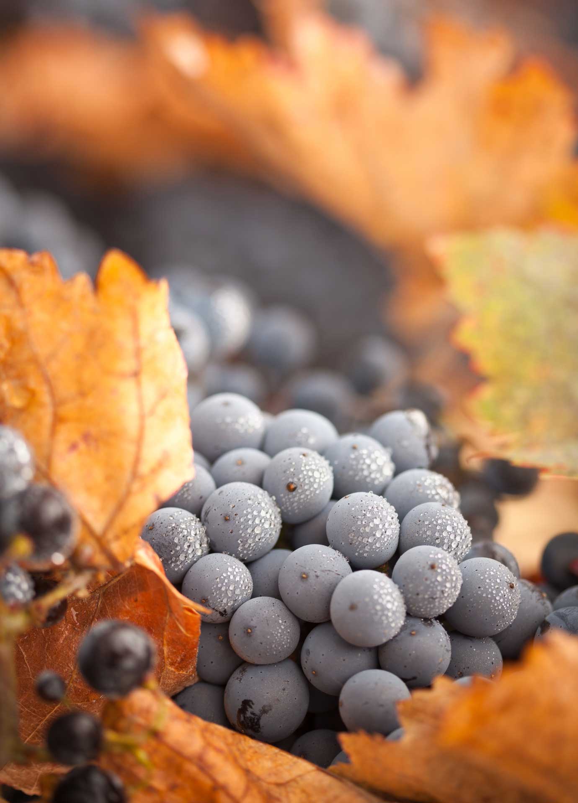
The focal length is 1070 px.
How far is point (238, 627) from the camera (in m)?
0.176
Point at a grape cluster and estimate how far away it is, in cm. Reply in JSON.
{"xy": [339, 575], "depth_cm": 17.5}
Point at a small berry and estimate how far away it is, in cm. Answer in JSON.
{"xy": [47, 523], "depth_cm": 15.0}
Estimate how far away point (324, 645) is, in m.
0.174
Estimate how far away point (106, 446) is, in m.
0.168
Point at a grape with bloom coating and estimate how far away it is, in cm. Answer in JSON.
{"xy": [267, 699], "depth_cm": 17.5}
